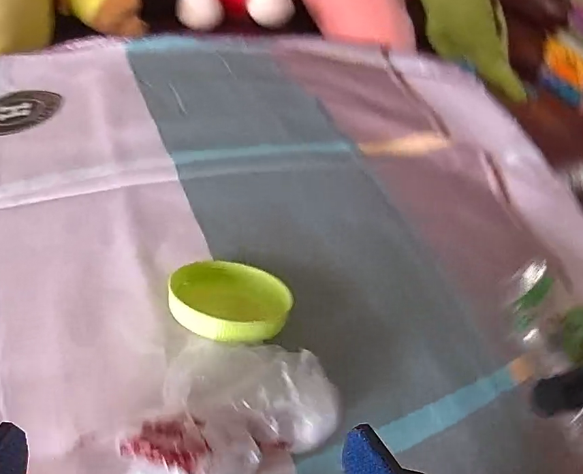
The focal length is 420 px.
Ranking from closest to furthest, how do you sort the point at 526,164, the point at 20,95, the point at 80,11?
1. the point at 20,95
2. the point at 526,164
3. the point at 80,11

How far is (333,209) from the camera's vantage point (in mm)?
279

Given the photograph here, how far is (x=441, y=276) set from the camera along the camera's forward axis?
0.877 feet

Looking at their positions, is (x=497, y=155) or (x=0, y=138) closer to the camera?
(x=0, y=138)

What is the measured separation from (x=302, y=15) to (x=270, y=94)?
0.455 m

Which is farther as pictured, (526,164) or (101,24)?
(101,24)

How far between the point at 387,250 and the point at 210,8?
0.503 m

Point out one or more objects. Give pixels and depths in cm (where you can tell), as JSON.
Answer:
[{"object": "lime green lid", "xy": [230, 300], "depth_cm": 19.6}, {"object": "crumpled clear plastic bag", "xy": [234, 413]}]

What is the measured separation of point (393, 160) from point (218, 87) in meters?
0.164

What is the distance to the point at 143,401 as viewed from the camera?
6.20 inches

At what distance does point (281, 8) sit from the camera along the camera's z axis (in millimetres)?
600

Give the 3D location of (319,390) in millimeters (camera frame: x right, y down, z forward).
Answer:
(12, 56, 149)

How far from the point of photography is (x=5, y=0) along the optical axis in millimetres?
362

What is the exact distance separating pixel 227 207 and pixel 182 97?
144 mm

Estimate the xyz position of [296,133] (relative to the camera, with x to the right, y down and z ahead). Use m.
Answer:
(0.007, -0.084, 0.335)

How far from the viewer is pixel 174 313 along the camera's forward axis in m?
0.166

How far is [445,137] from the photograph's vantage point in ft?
1.356

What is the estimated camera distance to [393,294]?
24.2 centimetres
